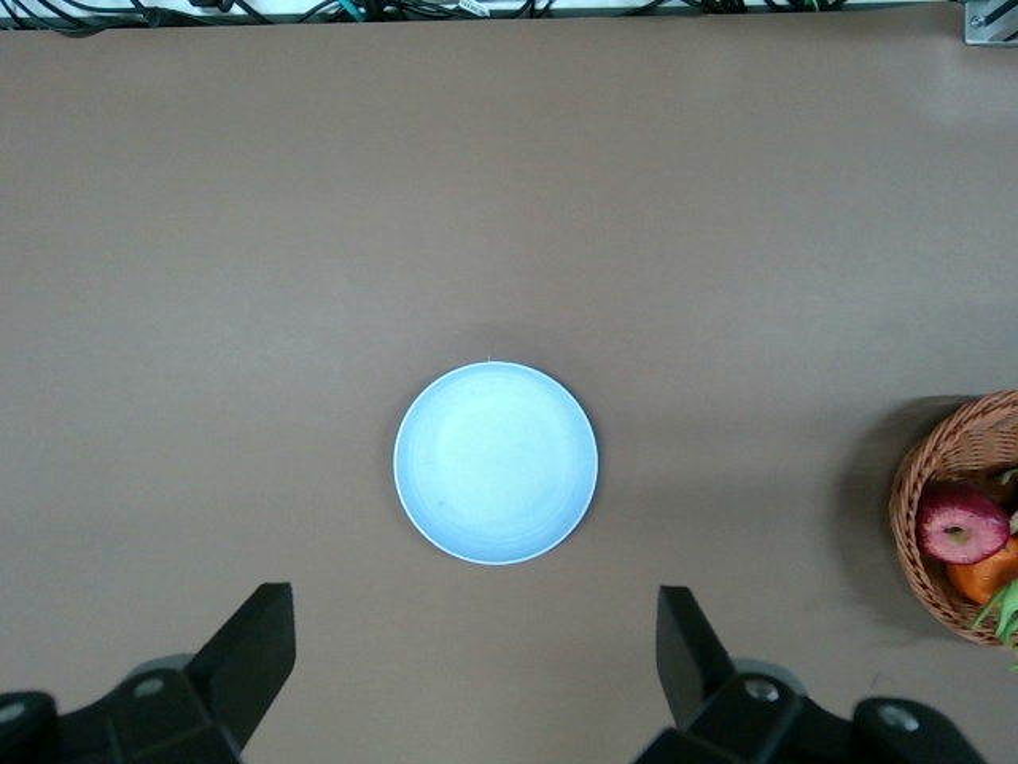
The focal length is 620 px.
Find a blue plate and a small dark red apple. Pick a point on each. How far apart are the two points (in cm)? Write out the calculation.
Blue plate: pixel (497, 446), depth ≈ 62.0 cm
Small dark red apple: pixel (963, 526), depth ≈ 53.7 cm
Offset across the image ≈ 41.7 cm
Depth offset = 62.0 − 53.7 = 8.3 cm
Distance = √(offset across the image² + depth offset²) = √(41.7² + 8.3²) = 42.5 cm
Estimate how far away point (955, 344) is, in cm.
62.1
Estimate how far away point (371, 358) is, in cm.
62.5
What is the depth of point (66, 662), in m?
0.634
